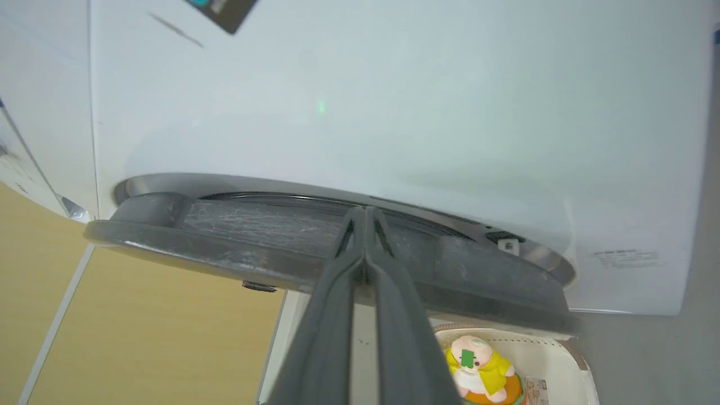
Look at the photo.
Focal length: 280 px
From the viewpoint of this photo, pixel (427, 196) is 125 mm away.
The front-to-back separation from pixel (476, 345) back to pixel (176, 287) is 401 mm.
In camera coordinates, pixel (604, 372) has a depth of 459 mm.
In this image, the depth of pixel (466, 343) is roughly 525 mm.
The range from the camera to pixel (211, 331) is 947 mm.
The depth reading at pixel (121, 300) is 808 mm.
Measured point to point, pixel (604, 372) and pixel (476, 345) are 219 mm apart.
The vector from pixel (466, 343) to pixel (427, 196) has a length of 521 mm.
